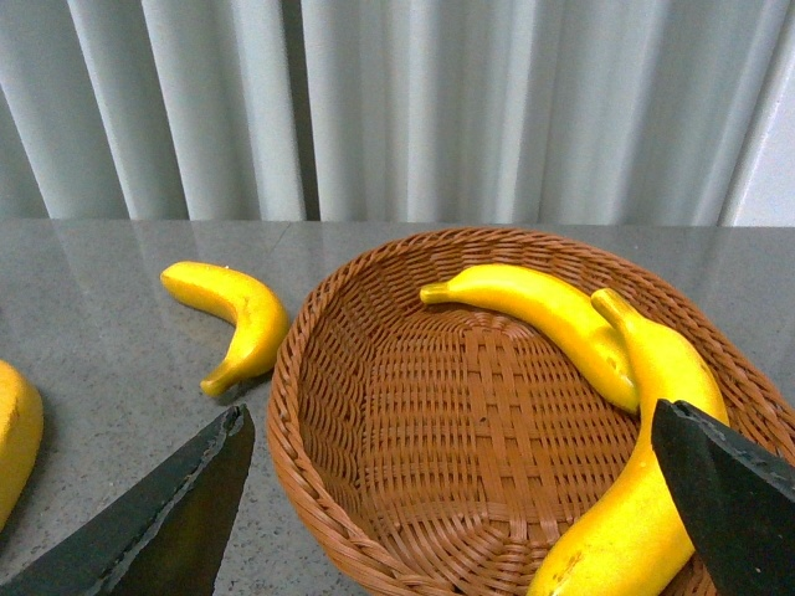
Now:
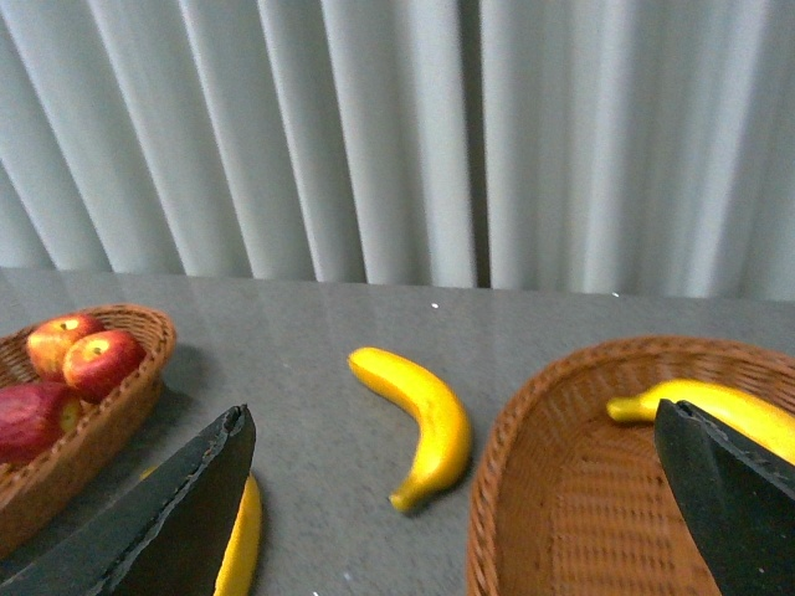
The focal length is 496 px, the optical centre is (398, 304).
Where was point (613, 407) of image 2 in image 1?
[423, 291]
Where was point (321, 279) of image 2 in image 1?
[135, 218]
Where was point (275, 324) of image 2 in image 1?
[76, 257]
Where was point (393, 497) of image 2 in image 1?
[203, 383]
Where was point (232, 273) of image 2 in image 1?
[20, 214]
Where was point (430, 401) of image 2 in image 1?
[246, 297]
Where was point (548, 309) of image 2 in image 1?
[373, 234]
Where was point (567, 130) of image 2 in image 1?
[384, 61]
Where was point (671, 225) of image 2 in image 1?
[480, 158]
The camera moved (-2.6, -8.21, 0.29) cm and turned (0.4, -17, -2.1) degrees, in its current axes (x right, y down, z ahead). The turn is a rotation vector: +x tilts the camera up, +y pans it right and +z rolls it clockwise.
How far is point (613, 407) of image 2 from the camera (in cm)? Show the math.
In image 1: (423, 291)
Lens distortion: small
With the camera's turn undone = (423, 291) rotated by (-0.4, 17, 2.1) degrees = (578, 298)
Parallax in y = 298 - 407 = -109 px
Pixels from centre = 298 - 304 = -6 px
Depth = (focal length × move down - pixels from centre × move ahead) / parallax = (496 × (-8.21) - (-6) × 0.29) / (-109) = (-4072.16 - (-1.74)) / (-109) = -4070.42 / (-109) = 37.3 cm
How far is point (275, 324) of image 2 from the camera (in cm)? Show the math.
In image 1: (76, 257)
Lens distortion: small
With the camera's turn undone = (76, 257) rotated by (-0.4, 17, 2.1) degrees = (257, 258)
Parallax in y = 258 - 324 = -66 px
Pixels from centre = 258 - 304 = -46 px
Depth = (focal length × move down - pixels from centre × move ahead) / parallax = (496 × (-8.21) - (-46) × 0.29) / (-66) = (-4072.16 - (-13.34)) / (-66) = -4058.82 / (-66) = 61.5 cm
